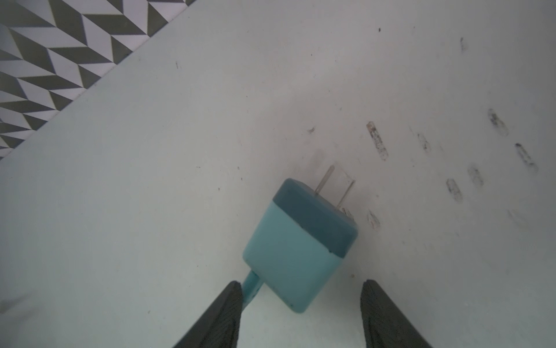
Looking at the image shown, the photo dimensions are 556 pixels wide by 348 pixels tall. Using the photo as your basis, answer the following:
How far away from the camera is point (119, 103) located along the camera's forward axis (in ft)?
0.612

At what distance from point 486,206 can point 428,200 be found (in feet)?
0.075

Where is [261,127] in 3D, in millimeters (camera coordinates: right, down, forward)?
(-23, -34, 130)

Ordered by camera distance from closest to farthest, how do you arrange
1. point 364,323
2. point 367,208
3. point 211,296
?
point 364,323
point 367,208
point 211,296

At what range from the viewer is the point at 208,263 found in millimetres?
130

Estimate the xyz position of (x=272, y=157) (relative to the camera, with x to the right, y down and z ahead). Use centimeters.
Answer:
(-1.5, -1.5, 12.4)

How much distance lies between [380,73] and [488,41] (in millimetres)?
50

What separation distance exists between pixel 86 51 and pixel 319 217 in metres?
0.270

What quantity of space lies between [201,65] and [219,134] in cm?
6.2

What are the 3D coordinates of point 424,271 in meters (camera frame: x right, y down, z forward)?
(0.061, 0.039, 0.093)

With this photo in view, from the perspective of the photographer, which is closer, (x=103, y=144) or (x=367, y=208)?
(x=367, y=208)

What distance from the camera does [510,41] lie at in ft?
0.304

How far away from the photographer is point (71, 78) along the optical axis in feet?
0.654

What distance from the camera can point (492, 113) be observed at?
0.302 ft

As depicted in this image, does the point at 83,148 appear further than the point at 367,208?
Yes

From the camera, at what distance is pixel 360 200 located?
105 millimetres

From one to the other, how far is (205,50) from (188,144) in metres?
0.074

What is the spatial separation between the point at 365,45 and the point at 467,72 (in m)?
0.053

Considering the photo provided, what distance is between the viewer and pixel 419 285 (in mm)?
93

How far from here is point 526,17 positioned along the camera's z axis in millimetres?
92

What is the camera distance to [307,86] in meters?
0.123

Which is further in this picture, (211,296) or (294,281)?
(211,296)

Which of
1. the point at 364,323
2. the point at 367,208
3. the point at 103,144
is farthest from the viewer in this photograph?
the point at 103,144
